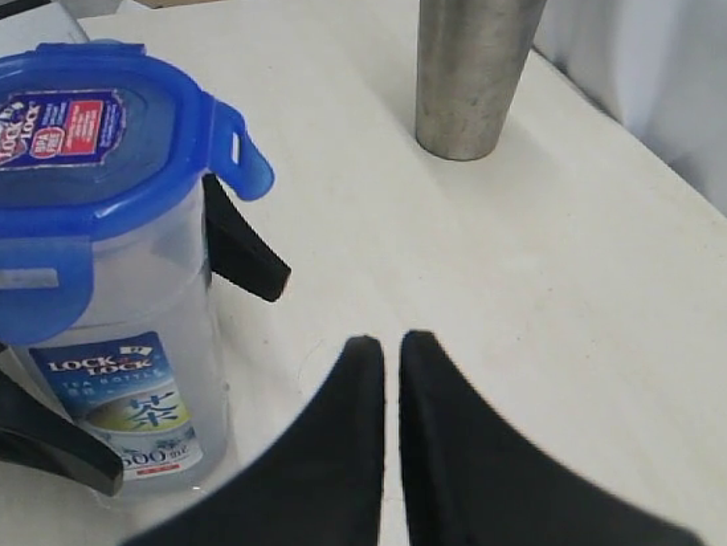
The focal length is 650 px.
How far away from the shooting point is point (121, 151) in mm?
180

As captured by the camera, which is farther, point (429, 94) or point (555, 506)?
point (429, 94)

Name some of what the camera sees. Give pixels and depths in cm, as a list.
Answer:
- label (121, 400): 23.3 cm

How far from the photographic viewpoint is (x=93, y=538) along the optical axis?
0.936ft

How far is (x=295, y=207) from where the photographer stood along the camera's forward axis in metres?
0.42

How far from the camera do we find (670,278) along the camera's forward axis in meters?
0.40

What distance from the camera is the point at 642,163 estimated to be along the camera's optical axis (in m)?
0.47

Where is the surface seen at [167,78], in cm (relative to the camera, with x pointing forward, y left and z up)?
(20.3, 6.2, 6.1)

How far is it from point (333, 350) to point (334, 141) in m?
0.18

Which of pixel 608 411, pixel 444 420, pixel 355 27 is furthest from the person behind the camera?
pixel 355 27

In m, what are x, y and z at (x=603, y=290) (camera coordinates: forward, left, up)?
(0.391, -0.142, -0.010)

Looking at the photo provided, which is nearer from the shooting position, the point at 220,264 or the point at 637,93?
the point at 220,264

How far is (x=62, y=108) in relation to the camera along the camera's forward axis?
0.19 metres

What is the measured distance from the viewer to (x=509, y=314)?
1.230ft

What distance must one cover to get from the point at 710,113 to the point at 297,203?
0.28 meters

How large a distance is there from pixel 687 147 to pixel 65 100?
1.385 ft

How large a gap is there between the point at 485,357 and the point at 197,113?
0.720 ft

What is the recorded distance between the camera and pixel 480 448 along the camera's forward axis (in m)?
0.08
